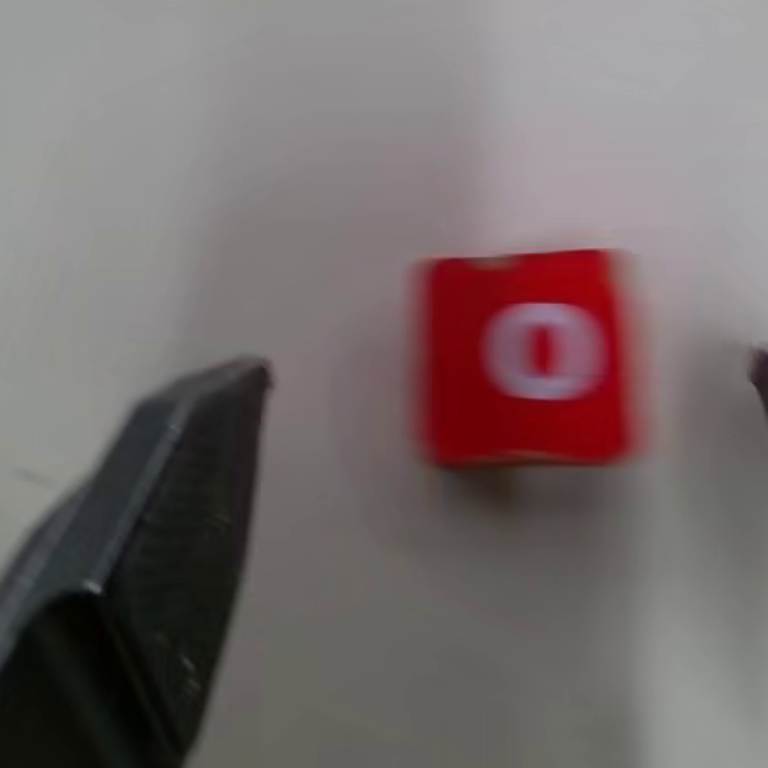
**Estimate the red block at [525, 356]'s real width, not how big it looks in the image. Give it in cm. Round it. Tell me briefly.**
Measured across, the red block at [525, 356] comes to 3 cm.

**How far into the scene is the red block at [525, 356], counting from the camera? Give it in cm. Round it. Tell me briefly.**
Measured from the camera, the red block at [525, 356] is 10 cm away.

